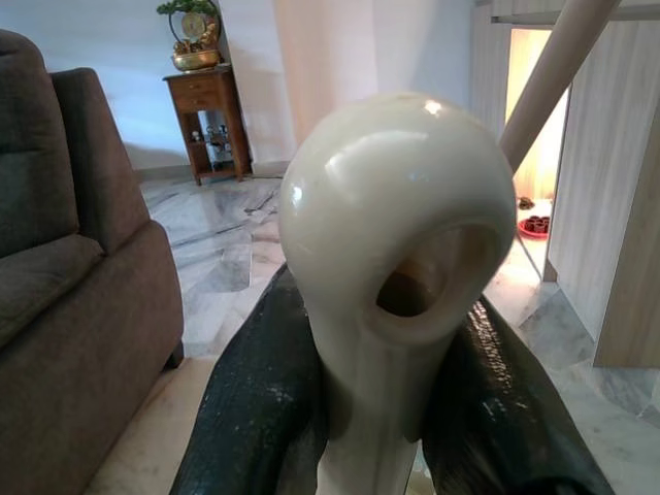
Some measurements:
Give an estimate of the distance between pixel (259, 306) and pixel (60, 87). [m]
I'd say 1.008 metres.
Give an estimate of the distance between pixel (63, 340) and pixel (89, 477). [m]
I'd say 0.294 metres.
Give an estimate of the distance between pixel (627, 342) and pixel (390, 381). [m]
I'd say 1.143 metres.
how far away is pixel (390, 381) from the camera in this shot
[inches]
I'd say 2.5 inches.
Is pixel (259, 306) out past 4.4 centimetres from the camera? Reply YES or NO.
YES
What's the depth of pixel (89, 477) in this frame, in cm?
The camera is 83.7 centimetres from pixel (89, 477).
